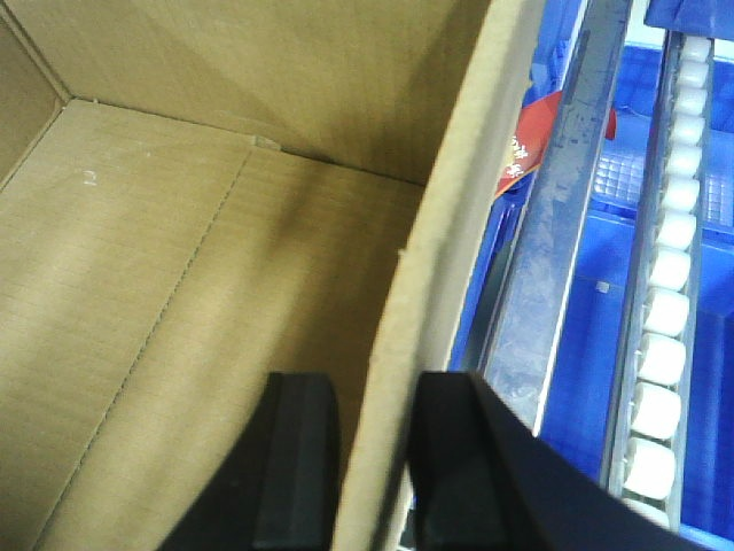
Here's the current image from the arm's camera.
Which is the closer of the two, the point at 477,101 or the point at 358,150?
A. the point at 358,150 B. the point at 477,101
B

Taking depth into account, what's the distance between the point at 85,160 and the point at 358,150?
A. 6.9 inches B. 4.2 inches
A

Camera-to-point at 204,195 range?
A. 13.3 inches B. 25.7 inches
A

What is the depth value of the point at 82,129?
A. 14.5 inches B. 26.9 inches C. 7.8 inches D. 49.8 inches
A

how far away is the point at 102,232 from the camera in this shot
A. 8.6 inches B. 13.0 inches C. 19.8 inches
B

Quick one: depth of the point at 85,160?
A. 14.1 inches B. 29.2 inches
A

